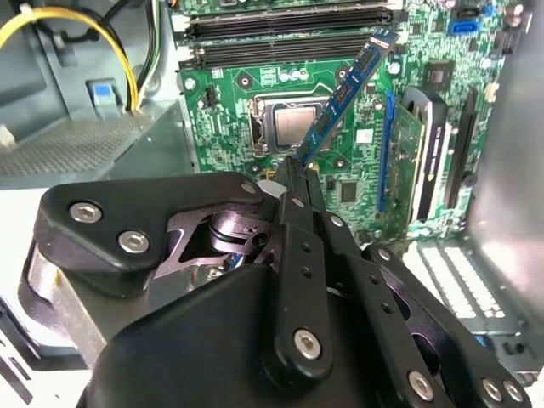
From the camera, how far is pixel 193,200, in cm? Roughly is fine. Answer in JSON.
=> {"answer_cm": 10}
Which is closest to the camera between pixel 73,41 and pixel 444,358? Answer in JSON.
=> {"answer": "pixel 444,358"}
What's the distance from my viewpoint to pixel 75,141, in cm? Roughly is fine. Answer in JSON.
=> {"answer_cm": 21}
